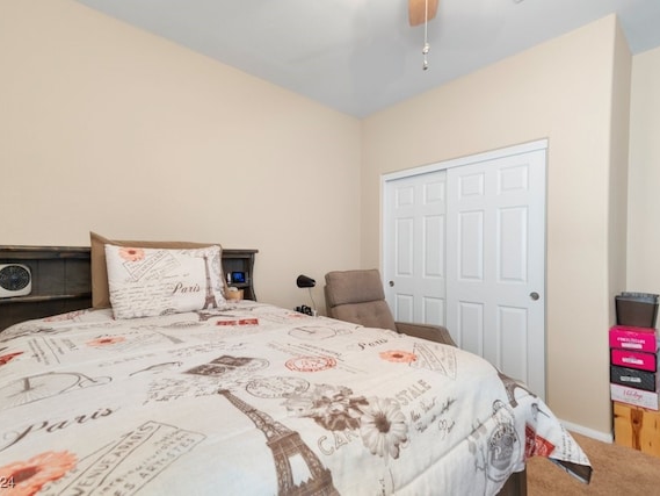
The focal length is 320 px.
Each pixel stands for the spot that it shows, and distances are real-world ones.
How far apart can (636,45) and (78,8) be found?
12.0ft

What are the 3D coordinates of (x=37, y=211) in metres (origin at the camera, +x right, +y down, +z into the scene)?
(-1.62, -0.20, 1.73)

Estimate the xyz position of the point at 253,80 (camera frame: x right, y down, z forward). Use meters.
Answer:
(-0.65, -1.41, 2.70)

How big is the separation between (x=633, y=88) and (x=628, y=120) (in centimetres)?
25

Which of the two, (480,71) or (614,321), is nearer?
(614,321)

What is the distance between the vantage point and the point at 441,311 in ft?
9.61

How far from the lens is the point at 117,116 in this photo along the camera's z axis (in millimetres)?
2001

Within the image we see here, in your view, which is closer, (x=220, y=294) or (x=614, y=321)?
(x=220, y=294)

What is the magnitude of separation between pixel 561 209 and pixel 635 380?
43.3 inches

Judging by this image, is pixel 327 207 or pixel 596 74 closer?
pixel 596 74

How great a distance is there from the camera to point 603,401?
2.06m

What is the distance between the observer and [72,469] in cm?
44

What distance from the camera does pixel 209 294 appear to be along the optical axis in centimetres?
176

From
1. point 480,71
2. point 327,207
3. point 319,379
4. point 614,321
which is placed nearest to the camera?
point 319,379

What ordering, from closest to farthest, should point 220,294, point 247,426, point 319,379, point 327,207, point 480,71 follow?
point 247,426, point 319,379, point 220,294, point 480,71, point 327,207

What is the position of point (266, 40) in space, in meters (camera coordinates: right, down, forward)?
(-0.45, -1.46, 2.25)

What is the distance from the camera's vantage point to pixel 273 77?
2.72 m

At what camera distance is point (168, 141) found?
7.24ft

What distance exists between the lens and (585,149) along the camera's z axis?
2142 millimetres

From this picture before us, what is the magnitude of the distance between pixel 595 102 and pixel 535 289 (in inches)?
50.1

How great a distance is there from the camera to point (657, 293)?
7.56ft

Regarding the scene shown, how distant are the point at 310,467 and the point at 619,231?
2729 millimetres

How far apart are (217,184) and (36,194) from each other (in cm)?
106
